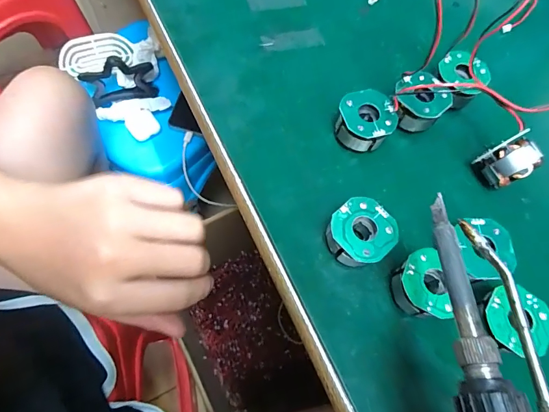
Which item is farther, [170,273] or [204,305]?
[204,305]

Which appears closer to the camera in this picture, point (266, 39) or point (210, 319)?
point (266, 39)

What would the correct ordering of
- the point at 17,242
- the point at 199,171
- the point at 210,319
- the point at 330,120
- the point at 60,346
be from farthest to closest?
the point at 210,319 → the point at 199,171 → the point at 60,346 → the point at 330,120 → the point at 17,242

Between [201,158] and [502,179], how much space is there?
0.476 meters

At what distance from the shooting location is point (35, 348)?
0.319 meters

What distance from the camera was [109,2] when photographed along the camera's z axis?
1.349 m

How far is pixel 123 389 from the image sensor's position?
0.432 metres

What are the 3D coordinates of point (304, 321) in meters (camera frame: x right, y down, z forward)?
(0.015, 0.056, 0.180)

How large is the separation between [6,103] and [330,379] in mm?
443

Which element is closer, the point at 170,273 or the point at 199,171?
the point at 170,273

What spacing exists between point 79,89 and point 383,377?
448 millimetres

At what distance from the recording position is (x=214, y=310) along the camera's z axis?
0.843 m

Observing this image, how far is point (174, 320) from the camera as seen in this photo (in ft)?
0.731

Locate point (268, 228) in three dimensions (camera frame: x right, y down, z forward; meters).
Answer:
(-0.003, 0.012, 0.191)

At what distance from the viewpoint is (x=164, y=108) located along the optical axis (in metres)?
0.588

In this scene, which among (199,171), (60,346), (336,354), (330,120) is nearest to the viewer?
(336,354)

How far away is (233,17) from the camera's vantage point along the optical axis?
25.0cm

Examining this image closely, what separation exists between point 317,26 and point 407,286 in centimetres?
18.5

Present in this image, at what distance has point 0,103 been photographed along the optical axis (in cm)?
40.7

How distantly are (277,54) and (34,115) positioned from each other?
32.8 centimetres

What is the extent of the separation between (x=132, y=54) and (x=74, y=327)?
42.8 centimetres

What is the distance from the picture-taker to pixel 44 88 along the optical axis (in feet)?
1.381

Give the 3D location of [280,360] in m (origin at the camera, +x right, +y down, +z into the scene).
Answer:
(0.012, 0.330, 0.790)
